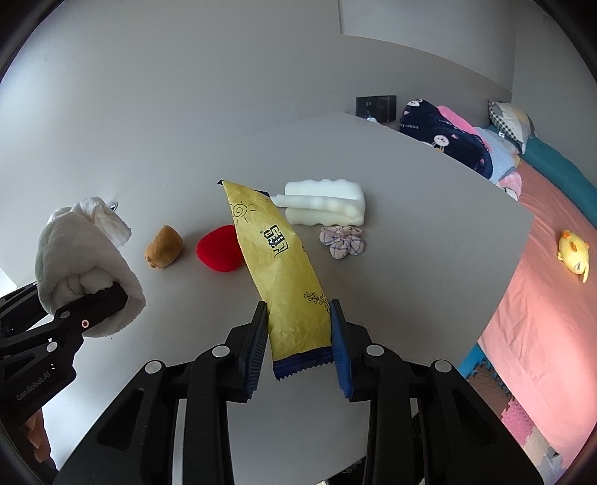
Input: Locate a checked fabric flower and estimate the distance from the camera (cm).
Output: (343, 243), 19.6cm
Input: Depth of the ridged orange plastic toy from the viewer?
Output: I can't tell, because I don't see any ridged orange plastic toy.
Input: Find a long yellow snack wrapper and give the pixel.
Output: (284, 269)
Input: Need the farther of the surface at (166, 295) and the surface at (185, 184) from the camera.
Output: It's the surface at (185, 184).
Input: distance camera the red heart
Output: About 19.1cm from the camera.
